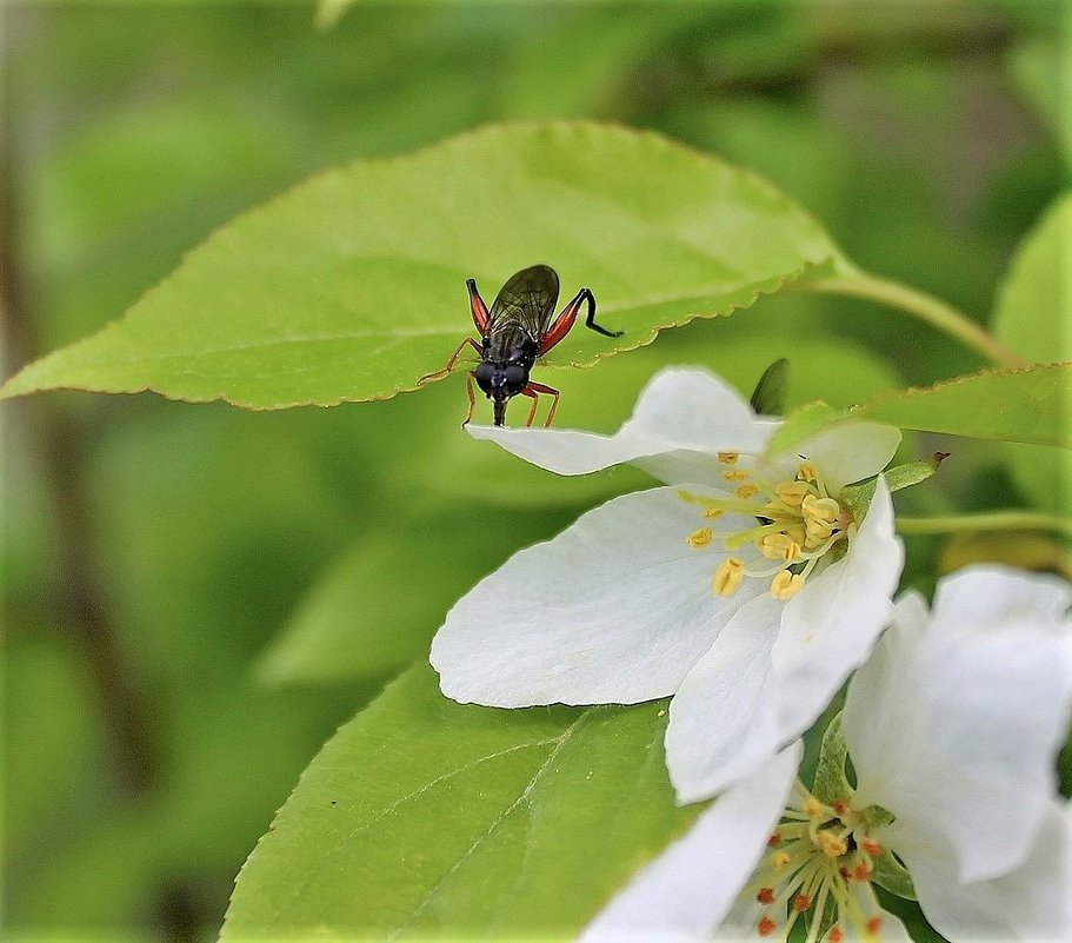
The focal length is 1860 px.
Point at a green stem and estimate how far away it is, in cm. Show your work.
Location: (917, 309)
Opposite edges: (801, 280), (1023, 360)
Size in the image = sqrt((1023 - 801)^2 + (360 - 280)^2) = 236 px
Real size: about 1.6 cm
Depth = focal length * real size / size in the image = 1860 * 1.6 / 236 = 12.6 cm
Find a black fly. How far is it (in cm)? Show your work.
Location: (519, 338)
Opposite edges: (463, 423), (557, 274)
Size in the image = sqrt((557 - 463)^2 + (423 - 274)^2) = 176 px
Real size: about 1.1 cm
Depth = focal length * real size / size in the image = 1860 * 1.1 / 176 = 11.6 cm
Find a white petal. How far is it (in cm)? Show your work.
Location: (588, 612)
Opposite edges: (440, 676), (739, 525)
Size in the image = sqrt((739 - 440)^2 + (676 - 525)^2) = 335 px
Real size: about 1.9 cm
Depth = focal length * real size / size in the image = 1860 * 1.9 / 335 = 10.5 cm
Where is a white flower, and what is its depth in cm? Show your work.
Location: (688, 582)
Opposite edges: (438, 670), (890, 511)
Size in the image = sqrt((890 - 438)^2 + (670 - 511)^2) = 479 px
Real size: about 2.6 cm
Depth = focal length * real size / size in the image = 1860 * 2.6 / 479 = 10.1 cm
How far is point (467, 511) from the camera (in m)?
0.15
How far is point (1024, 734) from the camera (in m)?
0.09
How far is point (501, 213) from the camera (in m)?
0.12
